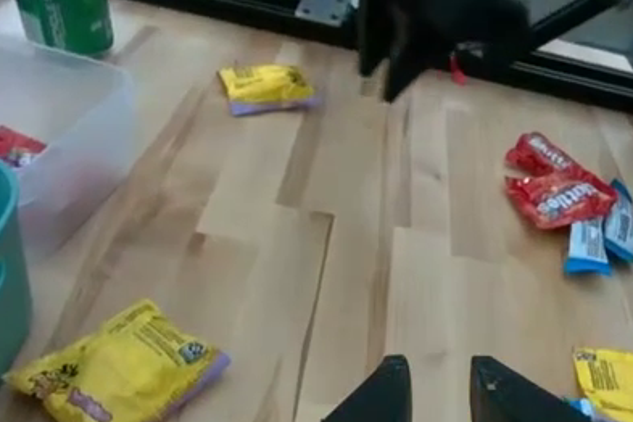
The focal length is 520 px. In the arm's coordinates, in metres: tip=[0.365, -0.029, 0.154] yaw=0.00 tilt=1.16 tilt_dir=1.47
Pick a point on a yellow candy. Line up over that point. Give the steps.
Yellow candy: at (118, 384)
Spot straight below the gripper: below the image
Offset right in the image ≈ -0.111 m
Offset up in the image ≈ 0.074 m
Image right, in the arm's axes = (cos(yaw), sin(yaw)) = (cos(0.00), sin(0.00)) = (1.000, 0.000)
Image up, in the arm's axes = (-sin(yaw), cos(yaw)) = (0.000, 1.000)
Move = offset right * image right + offset up * image up = -0.111 * (1.000, 0.000) + 0.074 * (0.000, 1.000) = (-0.111, 0.074) m
Target = tip + move = (0.365, -0.029) + (-0.111, 0.074) = (0.254, 0.045) m
Distance to move = sqrt((-0.111)^2 + 0.074^2) = 0.133 m
Lined up to begin with (within 0.02 m)? 0.133 >= 0.02, so no
